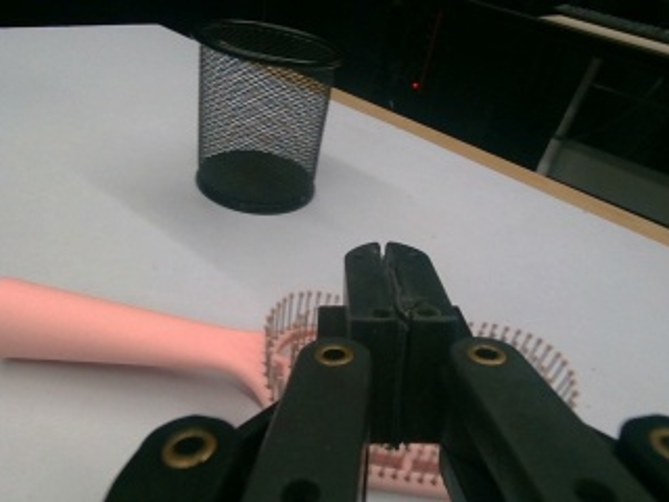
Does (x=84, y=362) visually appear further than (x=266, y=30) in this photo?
No

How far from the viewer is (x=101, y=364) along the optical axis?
18.3 cm

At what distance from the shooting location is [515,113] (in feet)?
5.250

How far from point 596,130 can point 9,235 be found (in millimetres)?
1688

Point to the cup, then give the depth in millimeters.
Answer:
(262, 116), 260 millimeters

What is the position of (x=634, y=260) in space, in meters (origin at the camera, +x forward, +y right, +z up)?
(0.334, 0.225, -0.007)

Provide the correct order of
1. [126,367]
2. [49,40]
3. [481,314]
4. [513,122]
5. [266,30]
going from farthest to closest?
[513,122]
[49,40]
[266,30]
[481,314]
[126,367]

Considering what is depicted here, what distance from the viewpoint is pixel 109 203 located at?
0.897ft

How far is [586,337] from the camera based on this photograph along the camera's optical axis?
0.251 metres

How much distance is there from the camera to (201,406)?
0.176 metres

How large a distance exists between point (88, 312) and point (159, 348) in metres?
0.029

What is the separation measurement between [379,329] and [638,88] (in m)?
1.711

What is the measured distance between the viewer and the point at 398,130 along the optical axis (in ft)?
1.556

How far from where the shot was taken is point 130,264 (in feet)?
0.768

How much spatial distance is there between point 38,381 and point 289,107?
0.592ft

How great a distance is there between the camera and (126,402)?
17.3 cm

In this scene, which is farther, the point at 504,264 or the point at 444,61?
the point at 444,61

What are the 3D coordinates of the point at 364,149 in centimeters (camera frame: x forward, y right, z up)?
(41.5, 2.8, 9.3)
